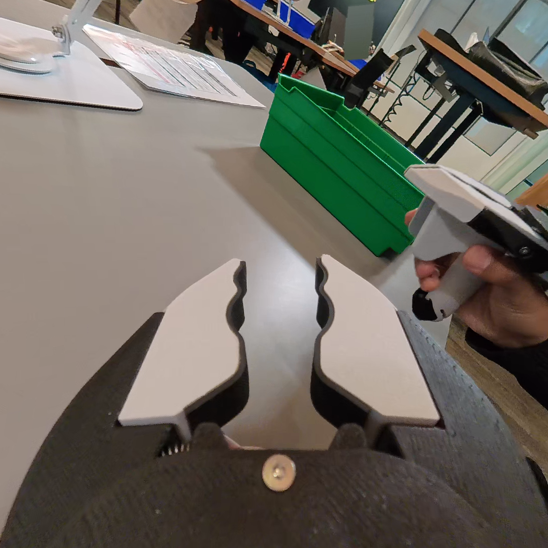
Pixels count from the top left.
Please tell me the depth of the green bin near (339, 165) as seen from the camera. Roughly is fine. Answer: Approximately 0.38 metres.
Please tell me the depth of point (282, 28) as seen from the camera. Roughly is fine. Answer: Approximately 2.16 metres.
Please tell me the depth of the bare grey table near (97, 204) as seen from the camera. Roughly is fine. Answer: Approximately 0.23 metres.
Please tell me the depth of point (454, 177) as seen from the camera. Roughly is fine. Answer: Approximately 0.20 metres.
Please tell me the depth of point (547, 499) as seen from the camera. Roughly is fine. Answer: Approximately 0.26 metres.
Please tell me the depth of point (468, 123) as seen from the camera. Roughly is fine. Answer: Approximately 2.17 metres.
